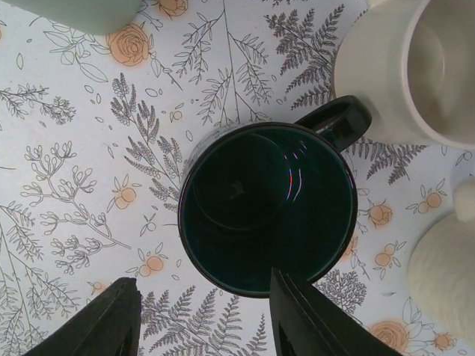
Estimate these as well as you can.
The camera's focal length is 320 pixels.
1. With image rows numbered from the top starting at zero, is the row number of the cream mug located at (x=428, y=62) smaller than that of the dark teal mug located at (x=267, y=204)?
yes
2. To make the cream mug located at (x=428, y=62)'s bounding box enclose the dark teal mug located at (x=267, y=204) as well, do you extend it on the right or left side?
left
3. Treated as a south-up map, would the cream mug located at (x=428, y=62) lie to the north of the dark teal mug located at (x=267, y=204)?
no
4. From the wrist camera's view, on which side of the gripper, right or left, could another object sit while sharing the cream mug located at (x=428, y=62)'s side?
right
